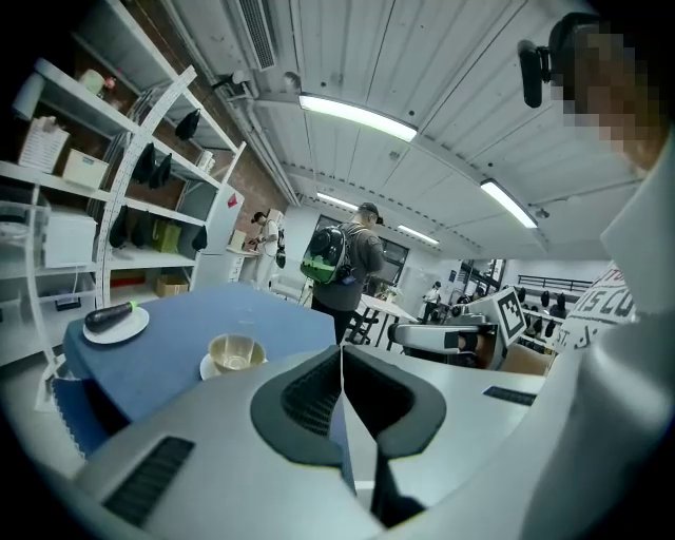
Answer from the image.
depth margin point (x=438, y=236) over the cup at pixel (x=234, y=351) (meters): 3.60
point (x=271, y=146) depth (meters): 2.60
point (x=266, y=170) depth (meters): 3.00
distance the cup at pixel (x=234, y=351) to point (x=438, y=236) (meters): 4.77
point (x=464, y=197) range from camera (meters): 2.18
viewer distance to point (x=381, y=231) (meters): 4.70
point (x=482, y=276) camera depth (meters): 4.51
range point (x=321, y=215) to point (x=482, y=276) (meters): 5.95
